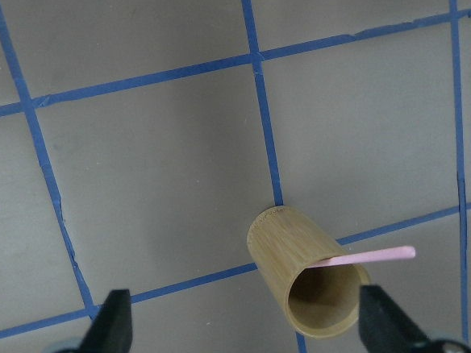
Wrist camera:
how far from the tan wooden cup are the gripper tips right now 254 millimeters
